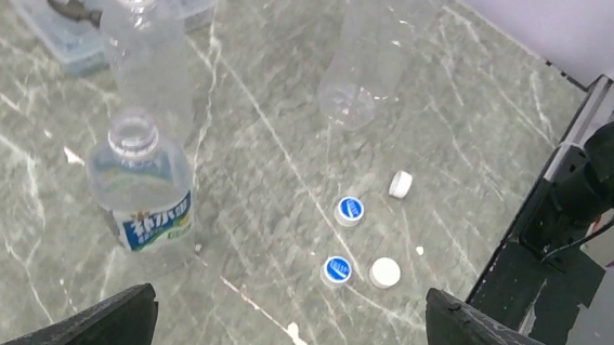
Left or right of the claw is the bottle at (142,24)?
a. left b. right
a

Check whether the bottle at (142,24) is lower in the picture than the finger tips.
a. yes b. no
b

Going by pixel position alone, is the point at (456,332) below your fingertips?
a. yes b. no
a

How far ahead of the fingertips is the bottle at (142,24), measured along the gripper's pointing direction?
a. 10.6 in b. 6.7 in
a

